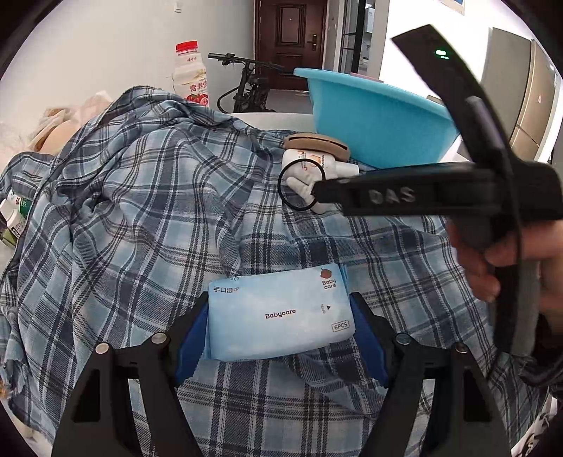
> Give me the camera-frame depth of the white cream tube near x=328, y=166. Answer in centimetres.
22.8 cm
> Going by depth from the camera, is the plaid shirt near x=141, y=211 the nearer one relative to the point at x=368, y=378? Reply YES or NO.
NO
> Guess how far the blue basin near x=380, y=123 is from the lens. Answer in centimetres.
20.5 cm
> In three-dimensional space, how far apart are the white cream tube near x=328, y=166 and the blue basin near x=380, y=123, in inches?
3.3 in
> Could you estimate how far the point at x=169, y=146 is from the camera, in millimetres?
191 mm
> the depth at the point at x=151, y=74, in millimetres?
647 mm
